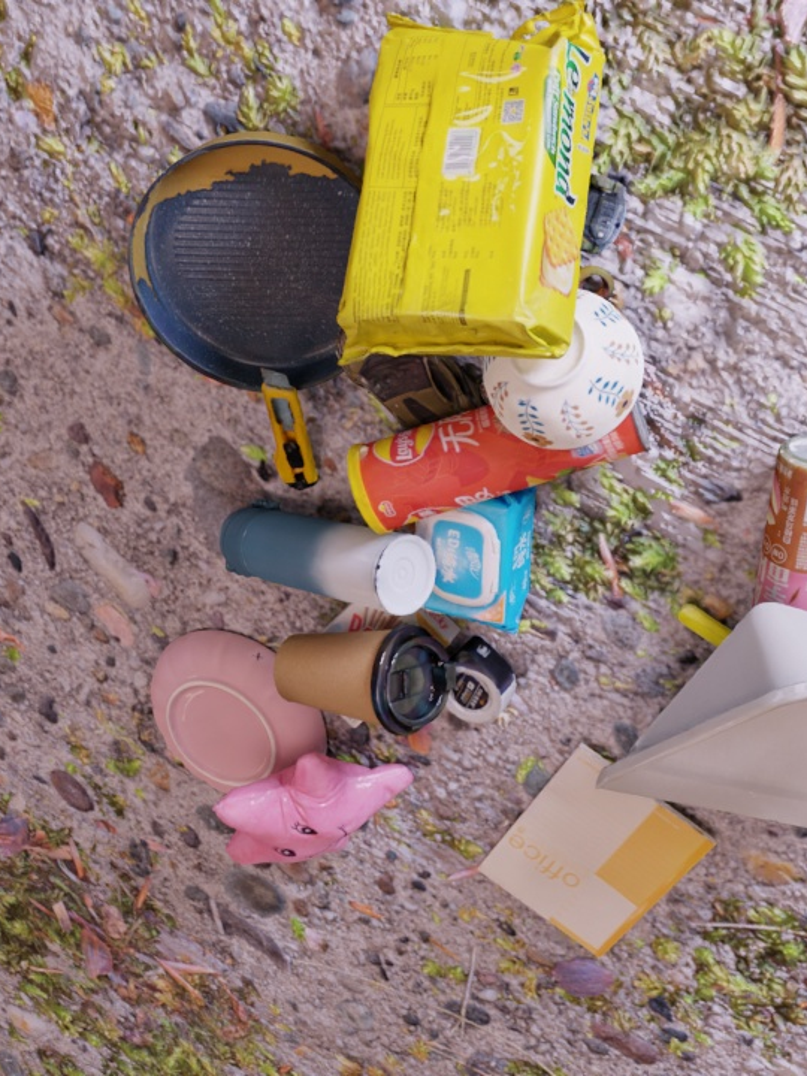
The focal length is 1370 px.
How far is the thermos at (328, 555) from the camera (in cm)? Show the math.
Edge pixels: (222, 527), (434, 583)
Real size across the view ≈ 18.1 cm
Apparent size = √((434 - 222)² + (583 - 527)²) = 219 px
Distance = focal length × real size / apparent size = 1370 × 18.1 / 219 = 113.2 cm
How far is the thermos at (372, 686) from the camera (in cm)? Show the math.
Edge pixels: (274, 679), (446, 679)
Real size across the view ≈ 14.6 cm
Apparent size = 446 - 274 = 172 px
Distance = focal length × real size / apparent size = 1370 × 14.6 / 172 = 116.3 cm
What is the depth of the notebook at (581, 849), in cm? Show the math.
Edge pixels: (665, 803), (563, 933)
Real size across the view ≈ 14.9 cm
Apparent size = √((665 - 563)² + (933 - 803)²) = 165 px
Distance = focal length × real size / apparent size = 1370 × 14.9 / 165 = 123.7 cm
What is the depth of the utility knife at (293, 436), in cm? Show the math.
Edge pixels: (272, 370), (301, 490)
Real size across the view ≈ 9.9 cm
Apparent size = √((301 - 272)² + (490 - 370)²) = 123 px
Distance = focal length × real size / apparent size = 1370 × 9.9 / 123 = 110.3 cm
